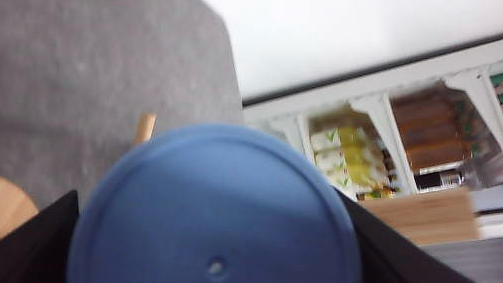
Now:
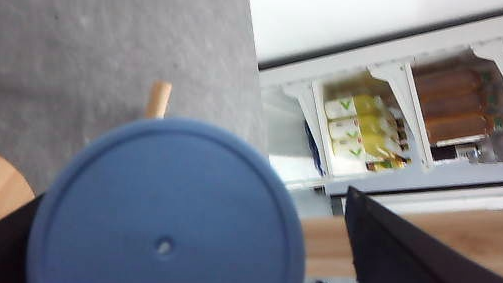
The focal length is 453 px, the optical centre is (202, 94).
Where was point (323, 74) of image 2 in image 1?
[307, 108]
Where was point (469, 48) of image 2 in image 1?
[441, 80]
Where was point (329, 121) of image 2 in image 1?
[315, 153]
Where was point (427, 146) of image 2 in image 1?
[410, 174]
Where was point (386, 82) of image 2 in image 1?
[366, 114]
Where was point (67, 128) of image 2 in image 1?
[68, 160]
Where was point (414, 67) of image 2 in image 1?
[392, 99]
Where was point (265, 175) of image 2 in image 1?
moved
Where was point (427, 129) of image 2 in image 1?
[408, 158]
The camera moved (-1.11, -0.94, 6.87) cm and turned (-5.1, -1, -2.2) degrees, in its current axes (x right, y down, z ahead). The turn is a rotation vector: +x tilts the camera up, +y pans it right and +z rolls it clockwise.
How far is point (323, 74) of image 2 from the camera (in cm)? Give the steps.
In image 1: (307, 108)
Lens distortion: small
Corrected for the turn = (307, 108) rotated by (5.1, 1, 2.2) degrees = (316, 72)
Parallax in x = 316 - 323 = -7 px, too small to triangulate
Depth: about 165.4 cm
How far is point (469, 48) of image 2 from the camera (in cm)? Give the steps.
In image 1: (441, 80)
Lens distortion: small
Corrected for the turn = (441, 80) rotated by (5.1, 1, 2.2) degrees = (454, 49)
Parallax in x = 454 - 469 = -15 px
Pixels from centre = 454 - 202 = 252 px
Depth = (focal length * move right - pixels from centre * move ahead) / parallax = (453 * (-1.11) - 252 * 6.87) / (-15) = (-502.83 - 1731.24) / (-15) = -2234.07 / (-15) = 148.9 cm
